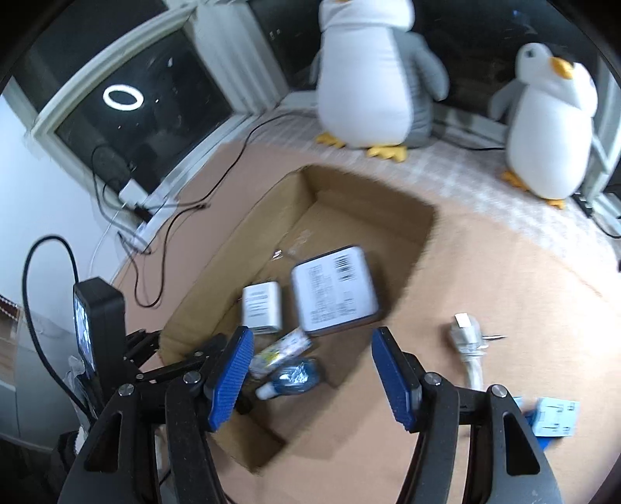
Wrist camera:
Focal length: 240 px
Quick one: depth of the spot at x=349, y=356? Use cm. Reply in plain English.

From where the picture was taken, the spot at x=349, y=356 is about 20.5 centimeters away.

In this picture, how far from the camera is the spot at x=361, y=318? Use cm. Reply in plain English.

The spot at x=361, y=318 sits 19.1 centimeters from the camera.

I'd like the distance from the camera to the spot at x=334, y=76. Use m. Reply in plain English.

From the lens, the spot at x=334, y=76 is about 0.248 meters away.

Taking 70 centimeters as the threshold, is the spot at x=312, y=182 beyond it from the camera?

no

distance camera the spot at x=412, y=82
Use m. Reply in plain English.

The range from the camera to the spot at x=412, y=82 is 0.216 meters.

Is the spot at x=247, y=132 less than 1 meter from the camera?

yes

